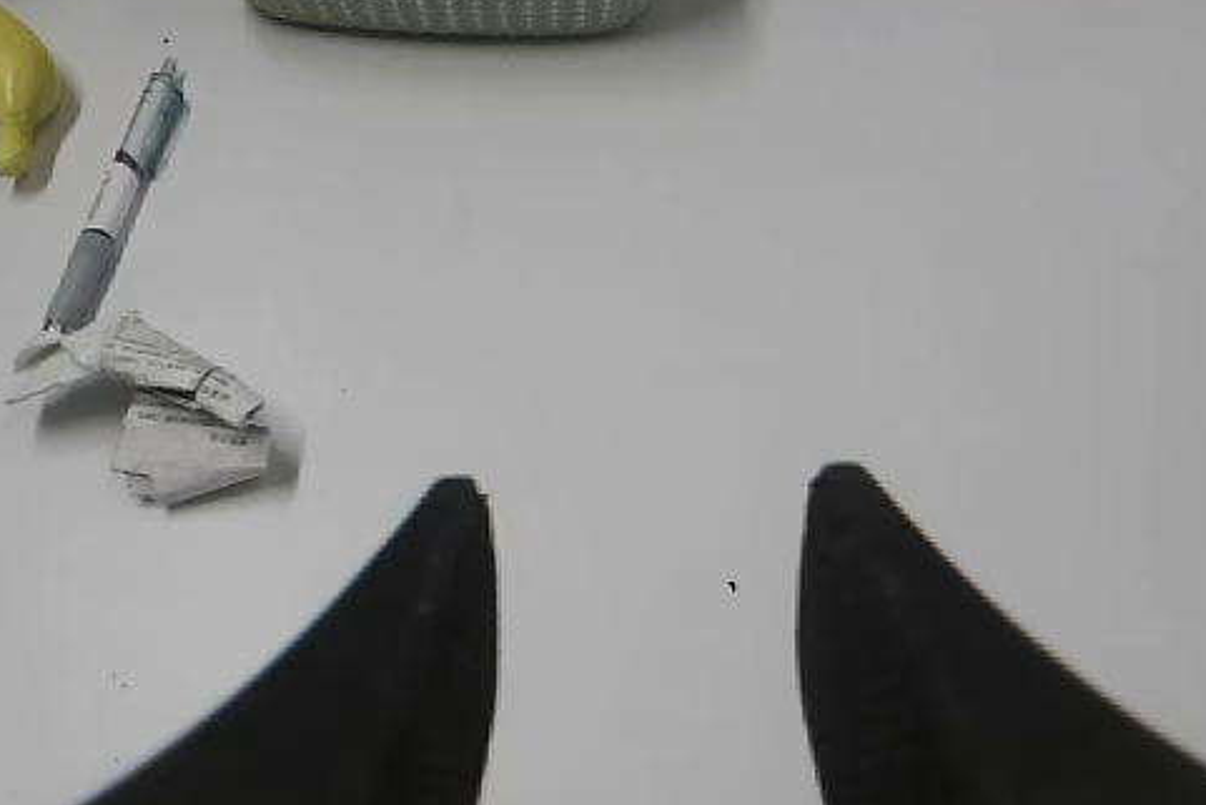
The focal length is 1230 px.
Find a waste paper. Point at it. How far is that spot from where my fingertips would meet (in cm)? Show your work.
Where the fingertips would meet: at (652, 560), depth: about 12.1 cm
Waste paper: at (161, 420), depth: about 37.1 cm
Forward = object depth - fingertip depth = 37.1 - 12.1 = 25.0 cm
Right of the fingertips: about -15.0 cm
Down from the fingertips: about 1.0 cm
Total distance = sqrt(forward^2 + right^2 + down^2) = sqrt(25.0^2 + (-15.0)^2 + 1.0^2) = 29.2 cm
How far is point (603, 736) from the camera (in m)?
0.330
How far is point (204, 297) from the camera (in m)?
0.419
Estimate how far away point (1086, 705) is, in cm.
7.9
